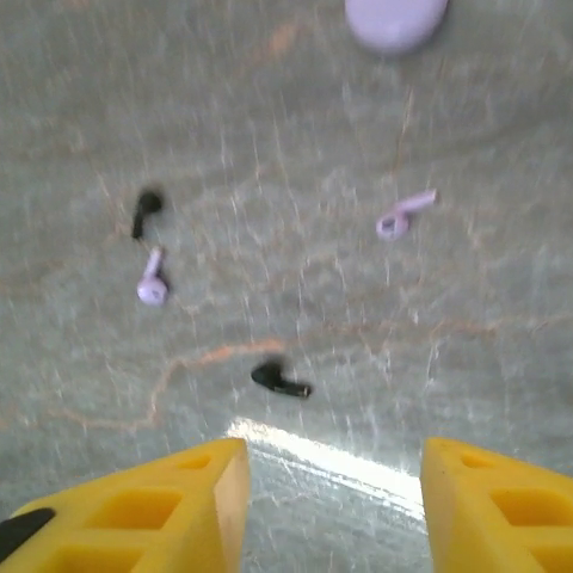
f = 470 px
To shift a zoomed-in viewing window from the lilac round puck over to the black earbud @ (281,382), would the window move right or left?
Left.

Which way, left or right in the camera's view, would the lilac round puck move if kicked on the side turned toward the lilac earbud @ (151,285)?
Right.

If the black earbud @ (281,382) were pulled directly toward the lilac earbud @ (151,285), would it move to the right or left in the image?
Left.

Starting a slow downward pan at the top of the picture, which would a viewer see before the other: the lilac earbud @ (151,285) or the lilac round puck?
The lilac round puck.

